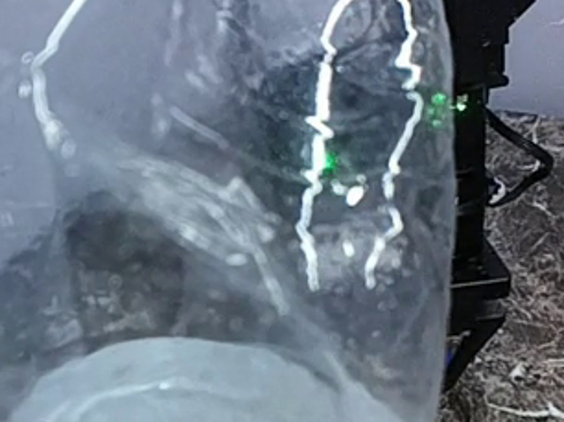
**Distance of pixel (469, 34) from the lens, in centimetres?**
About 29.1 centimeters.

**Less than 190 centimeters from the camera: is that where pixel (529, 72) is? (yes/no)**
yes

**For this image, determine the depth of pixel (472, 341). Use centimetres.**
That's 38.0 centimeters.

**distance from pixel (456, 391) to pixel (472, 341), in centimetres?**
I get 5.5 centimeters.

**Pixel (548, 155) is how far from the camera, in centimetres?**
About 65.8 centimeters.

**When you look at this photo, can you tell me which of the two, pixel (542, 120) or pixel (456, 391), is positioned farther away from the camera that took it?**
Pixel (542, 120) is the farther one.

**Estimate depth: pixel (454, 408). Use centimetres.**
About 40.4 centimeters.

